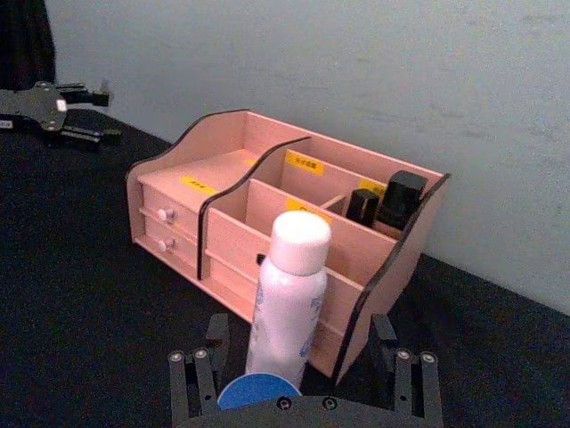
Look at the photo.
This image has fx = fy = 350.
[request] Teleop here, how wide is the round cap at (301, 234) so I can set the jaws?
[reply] About 0.034 metres
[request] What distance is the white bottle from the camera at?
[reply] About 0.209 metres
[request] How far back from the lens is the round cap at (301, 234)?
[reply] About 0.200 metres
